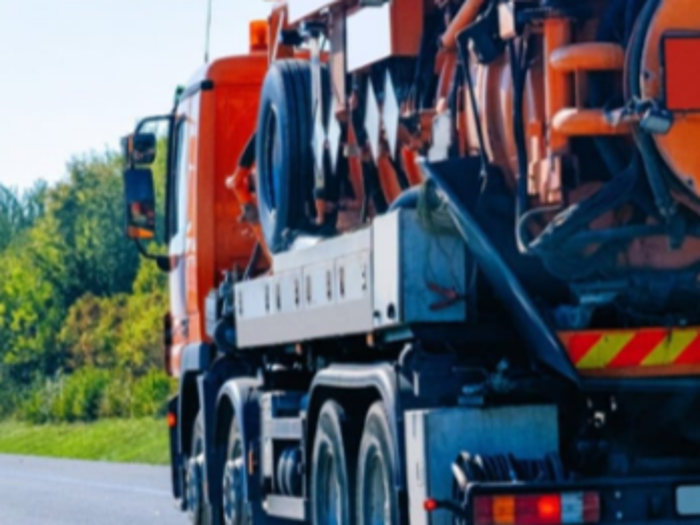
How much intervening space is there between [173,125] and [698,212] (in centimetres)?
706

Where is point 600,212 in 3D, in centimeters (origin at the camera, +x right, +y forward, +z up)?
(100, 912, 20)

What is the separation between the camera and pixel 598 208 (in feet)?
29.9

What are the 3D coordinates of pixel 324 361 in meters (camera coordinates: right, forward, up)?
(-0.13, 11.78, -0.51)

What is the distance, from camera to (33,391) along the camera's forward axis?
51.1 m

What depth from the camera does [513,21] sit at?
9377 millimetres

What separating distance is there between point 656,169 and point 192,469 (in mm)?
6316

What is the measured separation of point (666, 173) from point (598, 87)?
0.46 m

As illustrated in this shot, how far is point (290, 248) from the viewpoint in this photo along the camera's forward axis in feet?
41.0

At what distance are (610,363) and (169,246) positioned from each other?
282 inches

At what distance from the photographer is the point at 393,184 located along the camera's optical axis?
36.0 ft

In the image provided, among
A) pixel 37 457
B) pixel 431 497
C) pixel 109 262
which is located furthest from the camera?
pixel 109 262

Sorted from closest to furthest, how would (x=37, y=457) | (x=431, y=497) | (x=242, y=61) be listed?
(x=431, y=497) → (x=242, y=61) → (x=37, y=457)

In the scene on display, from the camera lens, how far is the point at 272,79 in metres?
12.8

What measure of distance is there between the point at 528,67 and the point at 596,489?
5.75 feet

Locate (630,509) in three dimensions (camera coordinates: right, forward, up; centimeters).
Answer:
(111, 902, -97)

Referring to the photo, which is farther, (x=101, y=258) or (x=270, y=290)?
(x=101, y=258)

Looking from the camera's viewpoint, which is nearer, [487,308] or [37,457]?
[487,308]

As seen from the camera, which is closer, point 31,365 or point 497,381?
point 497,381

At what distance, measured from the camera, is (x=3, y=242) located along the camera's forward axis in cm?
6276

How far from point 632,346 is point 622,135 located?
0.85 meters

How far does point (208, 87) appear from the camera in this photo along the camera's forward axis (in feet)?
48.4

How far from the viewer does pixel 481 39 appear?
9717mm
